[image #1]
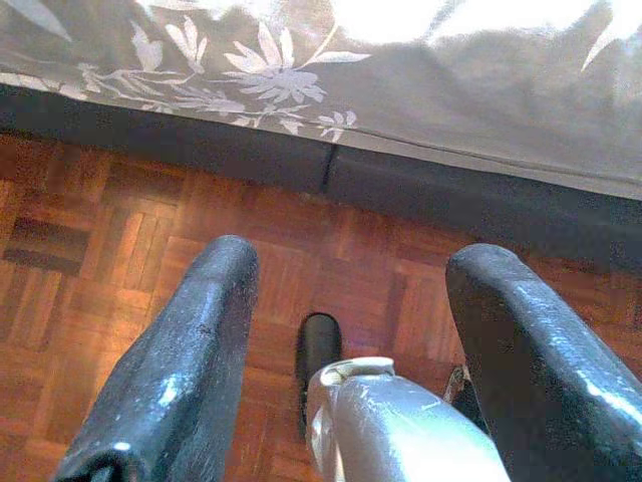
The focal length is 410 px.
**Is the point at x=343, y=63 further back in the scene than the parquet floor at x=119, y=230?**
no

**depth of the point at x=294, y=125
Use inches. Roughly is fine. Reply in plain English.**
Approximately 17 inches.

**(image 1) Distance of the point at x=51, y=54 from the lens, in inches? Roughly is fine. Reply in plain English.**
15 inches.

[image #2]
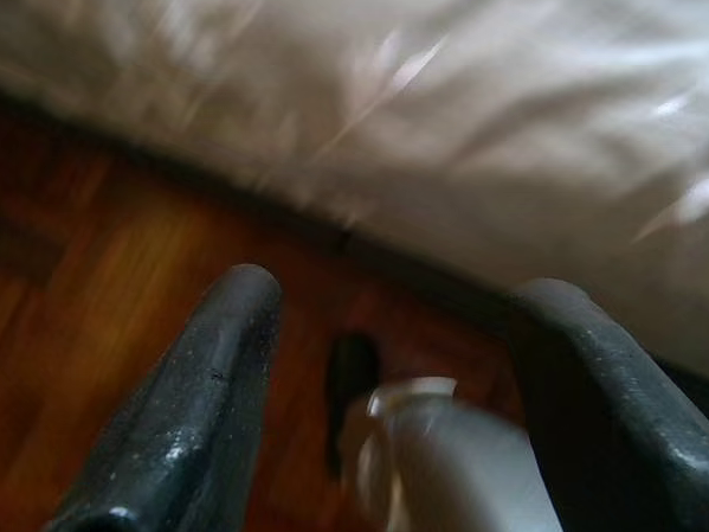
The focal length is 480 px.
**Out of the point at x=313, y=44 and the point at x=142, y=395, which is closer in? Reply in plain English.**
The closer one is the point at x=142, y=395.

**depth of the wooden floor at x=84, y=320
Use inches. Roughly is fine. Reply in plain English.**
It's about 27 inches away.

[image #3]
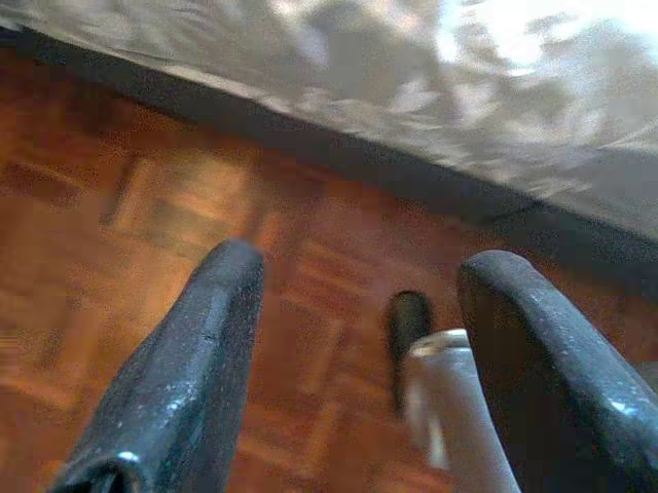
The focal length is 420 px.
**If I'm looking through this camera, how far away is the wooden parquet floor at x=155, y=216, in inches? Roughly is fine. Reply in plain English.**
27 inches.

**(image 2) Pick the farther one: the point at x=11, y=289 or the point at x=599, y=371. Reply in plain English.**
The point at x=11, y=289 is deeper.

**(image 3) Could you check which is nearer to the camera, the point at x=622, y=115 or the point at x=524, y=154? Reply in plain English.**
Should be the point at x=622, y=115.

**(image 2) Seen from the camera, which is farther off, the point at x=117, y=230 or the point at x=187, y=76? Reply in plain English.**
My answer is the point at x=117, y=230.

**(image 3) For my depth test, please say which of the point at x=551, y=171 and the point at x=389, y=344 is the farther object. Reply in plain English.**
Farther: the point at x=389, y=344

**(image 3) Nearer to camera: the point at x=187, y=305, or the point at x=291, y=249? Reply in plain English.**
Should be the point at x=187, y=305.

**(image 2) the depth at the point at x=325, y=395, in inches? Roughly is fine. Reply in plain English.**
I'd say 27 inches.

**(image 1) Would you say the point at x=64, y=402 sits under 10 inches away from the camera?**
no

